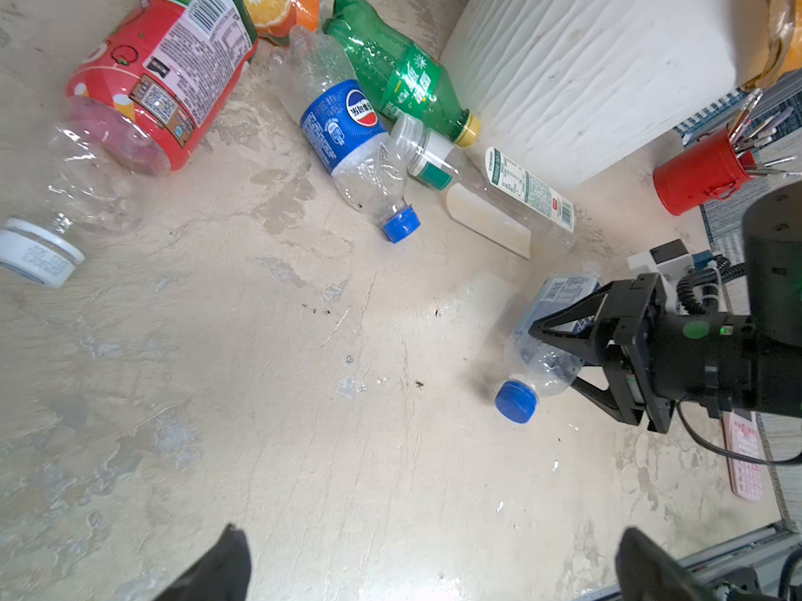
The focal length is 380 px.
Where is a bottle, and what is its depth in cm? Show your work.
Location: (316, 86)
Opposite edges: (315, 151), (377, 115)
Apparent size = sqrt((377 - 315)^2 + (151 - 115)^2) = 72 px
Actual size: about 5.4 cm
Depth = focal length * actual size / apparent size = 380 * 5.4 / 72 = 28.5 cm
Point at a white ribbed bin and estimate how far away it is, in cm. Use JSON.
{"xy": [577, 76], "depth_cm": 31.4}
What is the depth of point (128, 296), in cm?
23.0
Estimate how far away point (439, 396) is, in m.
0.327
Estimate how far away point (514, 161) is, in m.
0.401
